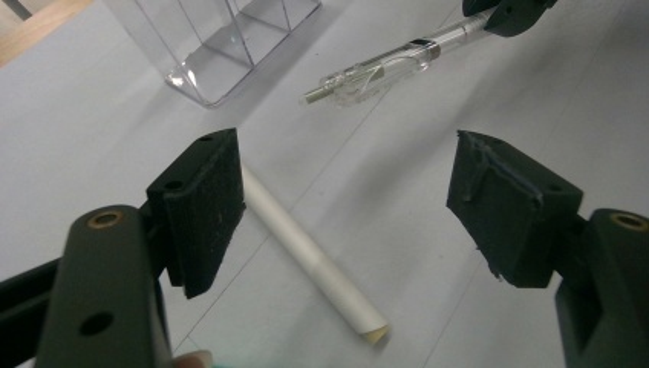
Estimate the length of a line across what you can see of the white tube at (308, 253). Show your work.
Real size ~ 1.2 cm
Opposite edges: (299, 263), (318, 245)
Apparent size = sqrt((318 - 299)**2 + (263 - 245)**2) = 26 px
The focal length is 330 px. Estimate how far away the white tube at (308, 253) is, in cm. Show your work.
Distance from the camera = focal length * real size / apparent size = 330 * 1.2 / 26 = 15.2 cm
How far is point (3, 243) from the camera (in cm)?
19.6
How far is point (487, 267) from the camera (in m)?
0.15
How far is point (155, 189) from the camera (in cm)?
7.5
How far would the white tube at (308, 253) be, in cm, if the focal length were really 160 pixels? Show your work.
Distance from the camera = focal length * real size / apparent size = 160 * 1.2 / 26 = 7.4 cm
